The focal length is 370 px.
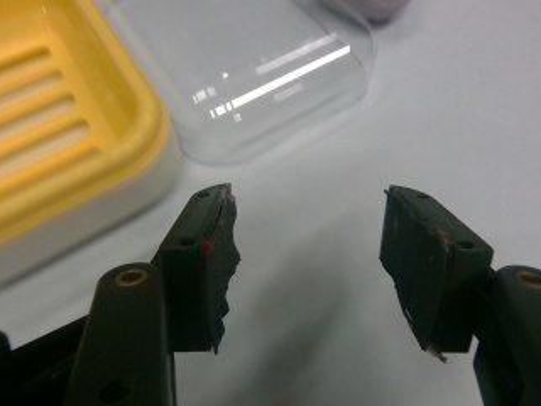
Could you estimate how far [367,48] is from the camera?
0.179 meters

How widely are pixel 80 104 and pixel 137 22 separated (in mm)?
59

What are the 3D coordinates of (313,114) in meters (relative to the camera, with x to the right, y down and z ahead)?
(0.019, -0.039, 0.161)

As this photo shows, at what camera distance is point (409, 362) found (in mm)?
115

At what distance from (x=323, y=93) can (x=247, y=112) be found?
0.036 m

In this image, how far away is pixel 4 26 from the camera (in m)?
0.170

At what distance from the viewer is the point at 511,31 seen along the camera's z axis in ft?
0.602

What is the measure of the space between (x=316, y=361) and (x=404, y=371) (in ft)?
0.091

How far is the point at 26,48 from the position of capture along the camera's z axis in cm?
17.2

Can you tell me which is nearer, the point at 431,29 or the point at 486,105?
the point at 486,105

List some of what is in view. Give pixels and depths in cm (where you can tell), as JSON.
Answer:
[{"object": "clear lid", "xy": [256, 76]}, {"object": "yellow dish", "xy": [19, 144], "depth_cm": 15.3}]

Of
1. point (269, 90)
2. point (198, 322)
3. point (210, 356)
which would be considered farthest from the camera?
point (269, 90)

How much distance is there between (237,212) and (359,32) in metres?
0.115

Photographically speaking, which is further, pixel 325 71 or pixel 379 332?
pixel 325 71

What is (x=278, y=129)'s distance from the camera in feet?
0.517

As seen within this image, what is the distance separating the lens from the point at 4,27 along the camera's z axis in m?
0.170

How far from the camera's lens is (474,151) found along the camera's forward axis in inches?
5.95

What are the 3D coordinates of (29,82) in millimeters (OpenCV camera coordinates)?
(-110, -55, 168)
